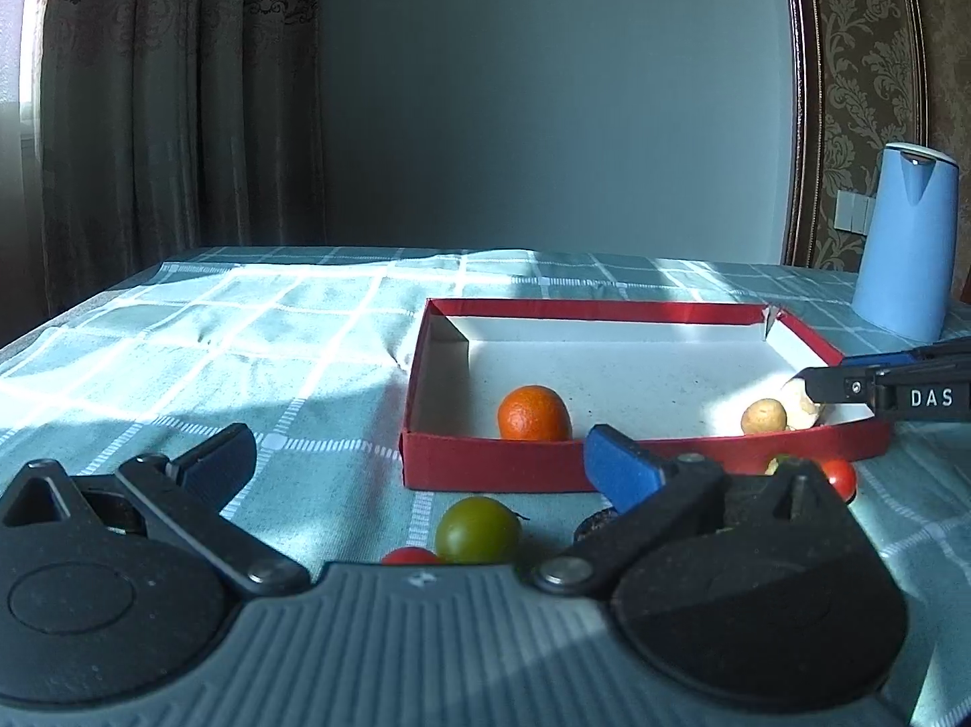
Suppose a light puff of air blows the small yellow-brown fruit at (764,416) slightly toward the camera's left. Do the small yellow-brown fruit at (764,416) and the orange at (534,413) end up closer together or further apart? Answer: closer together
Would pulling the small yellow-brown fruit at (764,416) toward the green tomato at (477,529) mean dragging it to the right in the image? Answer: no
